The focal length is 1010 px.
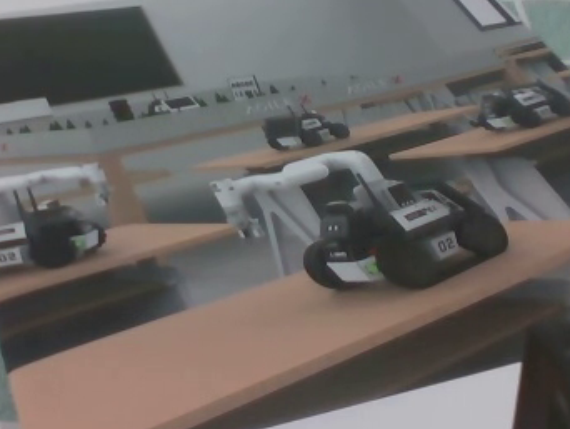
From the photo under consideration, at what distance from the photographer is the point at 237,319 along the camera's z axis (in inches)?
10.41

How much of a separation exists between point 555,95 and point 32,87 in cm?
17.4

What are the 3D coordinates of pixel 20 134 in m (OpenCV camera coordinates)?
(-0.083, -0.025, 0.314)

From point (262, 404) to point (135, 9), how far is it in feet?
0.598

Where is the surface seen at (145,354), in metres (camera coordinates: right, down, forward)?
(-0.035, 0.036, 0.257)

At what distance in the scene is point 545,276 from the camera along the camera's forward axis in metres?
0.280

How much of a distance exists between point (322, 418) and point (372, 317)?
0.112 feet

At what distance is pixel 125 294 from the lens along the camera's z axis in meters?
0.271

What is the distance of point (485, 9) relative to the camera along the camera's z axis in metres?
0.383

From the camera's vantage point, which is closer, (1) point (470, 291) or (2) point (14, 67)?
(1) point (470, 291)

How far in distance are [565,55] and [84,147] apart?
0.176 metres

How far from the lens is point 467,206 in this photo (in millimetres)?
298

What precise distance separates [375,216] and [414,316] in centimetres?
3.5

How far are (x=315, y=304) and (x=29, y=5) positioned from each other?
175 mm

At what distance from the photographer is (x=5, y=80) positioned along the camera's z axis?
33.5cm

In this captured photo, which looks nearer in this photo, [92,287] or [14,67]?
[92,287]

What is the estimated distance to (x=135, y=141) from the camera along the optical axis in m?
0.315

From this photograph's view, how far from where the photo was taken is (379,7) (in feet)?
1.250

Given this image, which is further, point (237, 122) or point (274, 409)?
point (237, 122)

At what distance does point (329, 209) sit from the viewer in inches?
11.60

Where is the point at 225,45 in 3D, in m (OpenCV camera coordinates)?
(-0.021, -0.060, 0.359)
